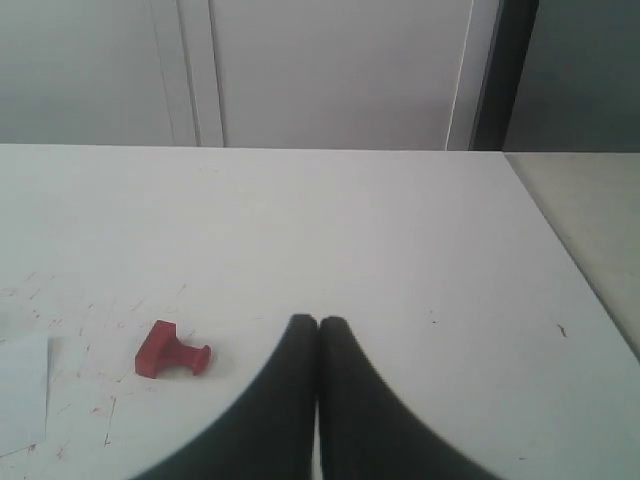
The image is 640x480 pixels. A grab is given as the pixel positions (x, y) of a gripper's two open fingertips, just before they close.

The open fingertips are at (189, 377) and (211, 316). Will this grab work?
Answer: No

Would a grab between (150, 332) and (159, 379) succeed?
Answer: Yes

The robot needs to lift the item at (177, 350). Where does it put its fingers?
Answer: [[121, 375], [221, 342]]

